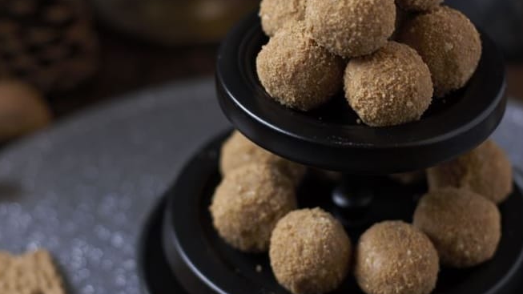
**Could you estimate how far the stand's top tier plate @ (342, 122) is from the camera in cm? Answer in a sentence.**
The stand's top tier plate @ (342, 122) sits about 60.8 cm away.

**which one closer to camera, the black tiered stand @ (359, 198) or the pine cone @ (42, 34)? Answer in a sentence.**
That's the black tiered stand.

**What distance separates the windmill-patterned biscuit @ (17, 285) from the camera in cm? Tell me briefly.**
Close to 68.7 cm.

**I'd like the real length of the stand's top tier plate @ (342, 122), please. Measure in cm. Tell me briefly.**
8.9 cm, roughly.

